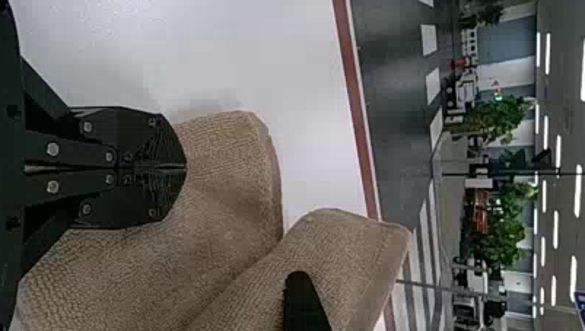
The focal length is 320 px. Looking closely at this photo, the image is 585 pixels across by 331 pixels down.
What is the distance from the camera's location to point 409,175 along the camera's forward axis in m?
4.589

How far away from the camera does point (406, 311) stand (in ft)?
13.661

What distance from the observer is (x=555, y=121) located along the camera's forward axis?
29.648ft

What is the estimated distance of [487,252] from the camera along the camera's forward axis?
8923 mm

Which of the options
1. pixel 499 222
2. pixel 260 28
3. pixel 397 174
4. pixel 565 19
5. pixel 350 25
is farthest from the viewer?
pixel 499 222

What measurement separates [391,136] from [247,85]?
380.4 cm

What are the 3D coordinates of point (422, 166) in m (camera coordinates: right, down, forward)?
(2.225, 0.026, 5.434)

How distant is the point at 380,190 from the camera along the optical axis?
341.7 cm

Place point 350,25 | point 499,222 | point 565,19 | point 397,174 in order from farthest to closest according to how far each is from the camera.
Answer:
point 499,222 → point 565,19 → point 397,174 → point 350,25

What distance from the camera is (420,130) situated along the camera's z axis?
538.5 centimetres

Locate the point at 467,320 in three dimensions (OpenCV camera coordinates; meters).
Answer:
(4.080, 3.610, 7.316)

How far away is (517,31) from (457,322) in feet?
36.202

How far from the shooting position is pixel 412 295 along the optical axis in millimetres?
4461

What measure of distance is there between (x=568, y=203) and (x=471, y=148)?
8.499 feet

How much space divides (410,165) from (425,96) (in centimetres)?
185.1

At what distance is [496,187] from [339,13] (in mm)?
12108

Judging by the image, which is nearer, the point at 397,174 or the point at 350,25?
the point at 350,25

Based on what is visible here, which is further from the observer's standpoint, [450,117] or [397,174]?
[450,117]

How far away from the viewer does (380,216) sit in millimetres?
3377

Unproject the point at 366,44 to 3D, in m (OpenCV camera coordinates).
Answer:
(0.750, -1.224, 3.199)

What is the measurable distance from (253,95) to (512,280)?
1676.2cm

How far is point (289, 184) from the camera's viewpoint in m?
0.335

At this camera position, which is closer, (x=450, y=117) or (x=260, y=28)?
(x=260, y=28)
